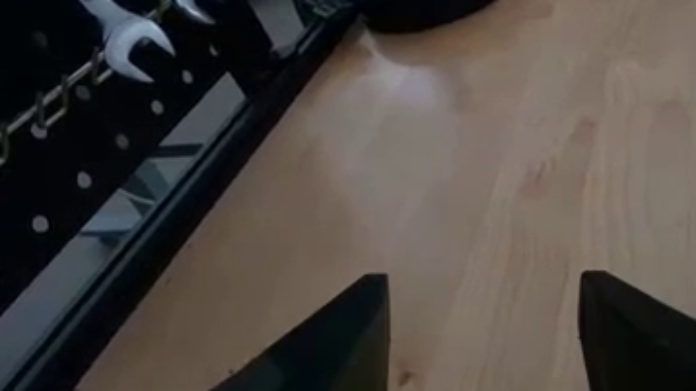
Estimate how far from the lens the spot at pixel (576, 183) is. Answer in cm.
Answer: 28.1cm
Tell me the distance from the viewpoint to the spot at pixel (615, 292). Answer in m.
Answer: 0.091m
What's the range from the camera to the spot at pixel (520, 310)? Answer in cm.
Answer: 24.0cm
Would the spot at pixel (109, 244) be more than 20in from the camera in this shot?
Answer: no
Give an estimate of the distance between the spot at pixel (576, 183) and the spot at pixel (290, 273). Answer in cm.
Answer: 14.3cm
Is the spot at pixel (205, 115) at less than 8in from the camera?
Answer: no
